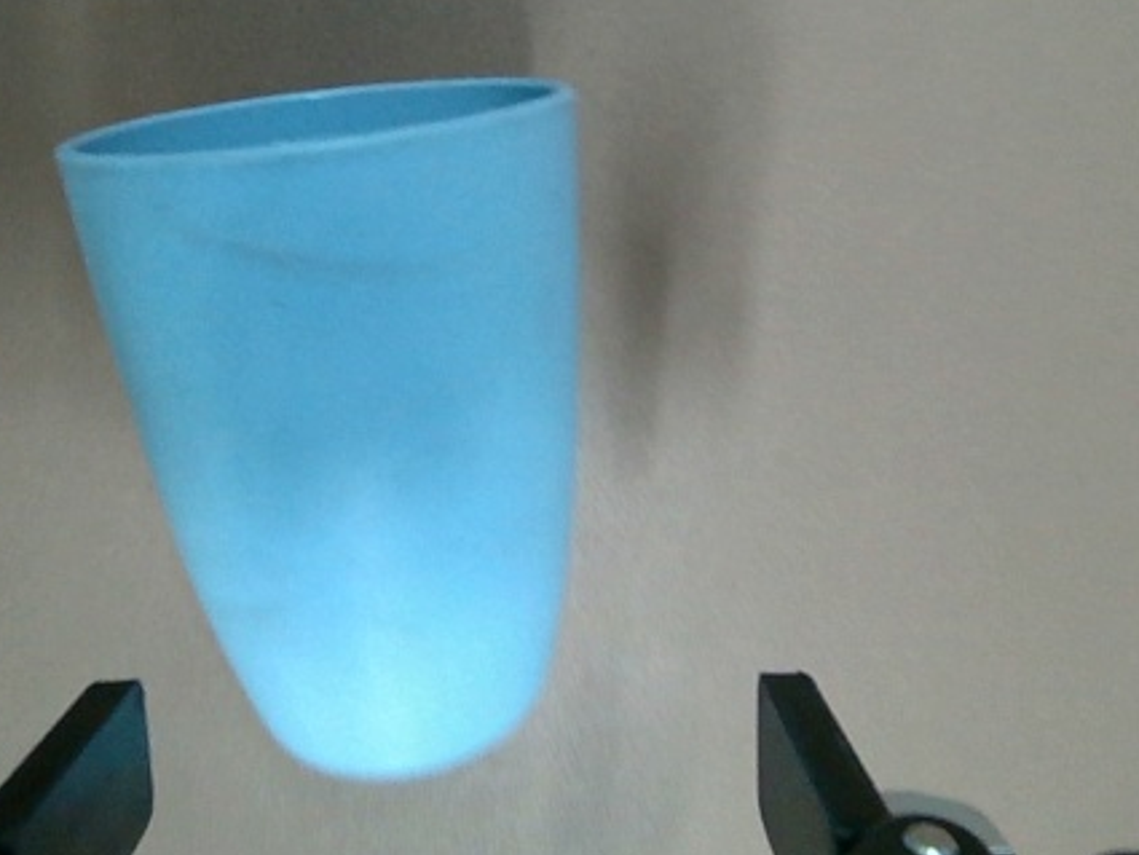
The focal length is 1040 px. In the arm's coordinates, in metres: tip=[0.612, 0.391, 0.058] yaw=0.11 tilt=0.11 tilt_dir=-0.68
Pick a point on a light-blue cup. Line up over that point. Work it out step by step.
Light-blue cup: at (336, 272)
Going straight down, the gripper lands at: (455, 695)
Error right in the picture ~ -0.013 m
Error up in the picture ~ 0.072 m
Picture right, in the arm's axes = (cos(yaw), sin(yaw)) = (cos(0.11), sin(0.11)) = (0.994, 0.110)
Picture up, in the arm's axes = (-sin(yaw), cos(yaw)) = (-0.110, 0.994)
Move = error right * picture right + error up * picture up = -0.013 * (0.994, 0.110) + 0.072 * (-0.110, 0.994) = (-0.021, 0.070) m
New position = tip + move = (0.612, 0.391) + (-0.021, 0.070) = (0.591, 0.461) m
Distance to move = sqrt((-0.021)**2 + 0.070**2) = 0.073 m
Lined up before the move (within 0.02 m)? 0.073 >= 0.02, so no
